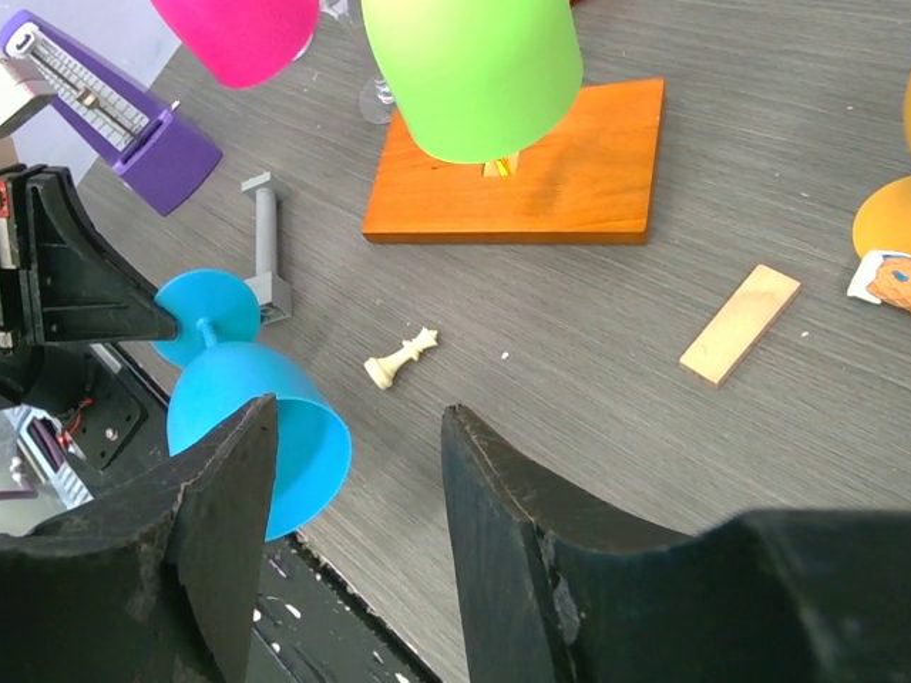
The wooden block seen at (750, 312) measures 2.5 cm across.
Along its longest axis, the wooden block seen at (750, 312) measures 7.5 cm.
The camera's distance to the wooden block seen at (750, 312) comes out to 35.4 cm.
